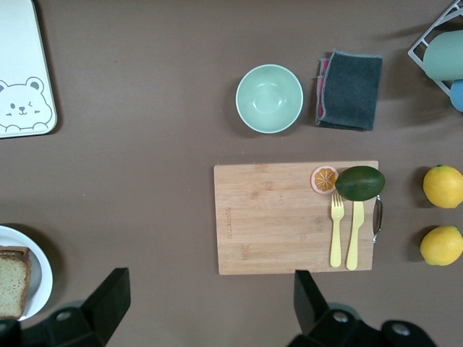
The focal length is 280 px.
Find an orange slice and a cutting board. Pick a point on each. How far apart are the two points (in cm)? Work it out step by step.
Orange slice: pixel (325, 175), depth ≈ 55.7 cm
Cutting board: pixel (275, 224), depth ≈ 58.2 cm
Offset across the image ≈ 14.0 cm
Depth offset = 58.2 - 55.7 = 2.5 cm
Total distance = √(offset across the image² + depth offset²) = √(14.0² + 2.5²) = 14.2 cm
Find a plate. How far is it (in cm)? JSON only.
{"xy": [40, 285], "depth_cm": 60.3}
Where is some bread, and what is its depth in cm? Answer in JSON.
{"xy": [15, 262], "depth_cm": 56.7}
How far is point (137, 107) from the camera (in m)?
0.559
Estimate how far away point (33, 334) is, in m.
0.102
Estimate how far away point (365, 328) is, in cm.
10.4
